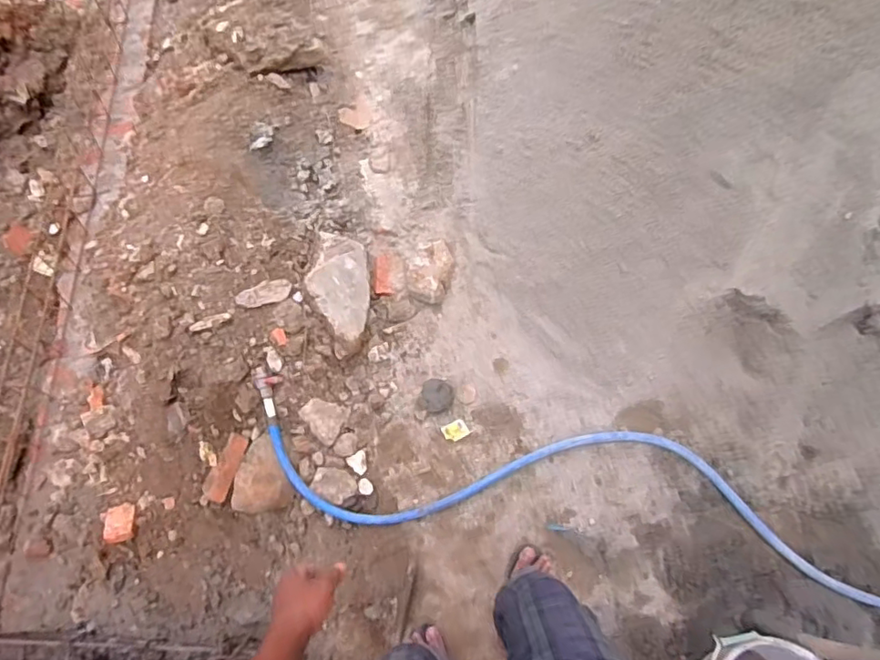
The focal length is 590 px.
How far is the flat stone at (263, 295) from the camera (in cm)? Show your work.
Opposite edges: (234, 299), (292, 288)
Physical span ≈ 15.2 cm
Span in pixels = sqrt((292 - 234)^2 + (299 - 288)^2) = 59 px
Distance from the camera = focal length * physical span / span in pixels = 590 * 15.2 / 59 = 152.0 cm
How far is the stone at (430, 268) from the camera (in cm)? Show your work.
Opposite edges: (432, 240), (431, 305)
Physical span ≈ 18.4 cm
Span in pixels = sqrt((432 - 431)^2 + (305 - 240)^2) = 65 px
Distance from the camera = focal length * physical span / span in pixels = 590 * 18.4 / 65 = 167.0 cm
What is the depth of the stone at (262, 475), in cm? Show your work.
Opposite edges: (262, 435), (262, 514)
Physical span ≈ 20.7 cm
Span in pixels = 514 - 435 = 79 px
Distance from the camera = focal length * physical span / span in pixels = 590 * 20.7 / 79 = 154.6 cm
